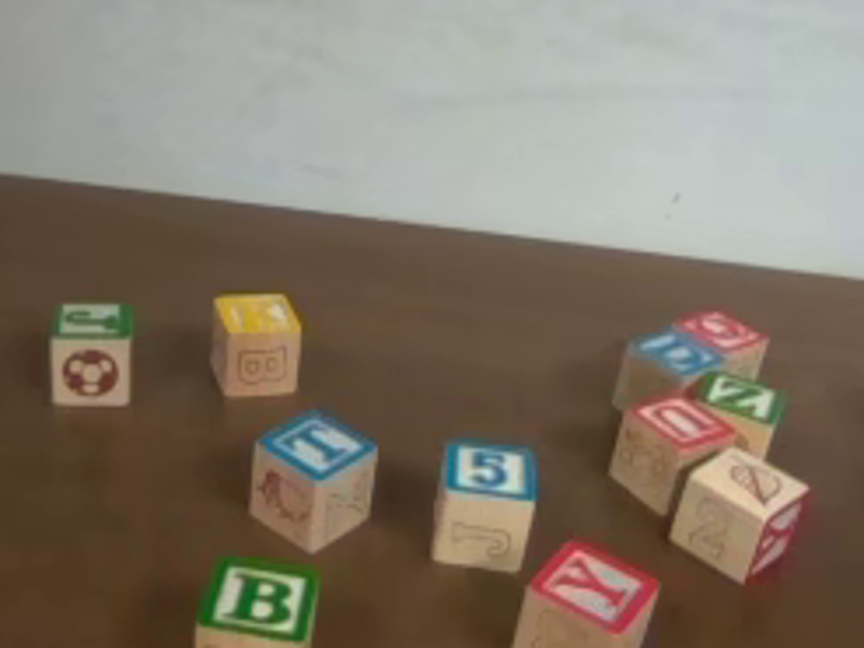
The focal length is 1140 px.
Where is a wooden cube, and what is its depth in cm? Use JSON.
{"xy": [264, 597], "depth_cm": 31.5}
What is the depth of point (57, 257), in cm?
55.3
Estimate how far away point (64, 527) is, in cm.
38.0
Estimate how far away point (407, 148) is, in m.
0.61
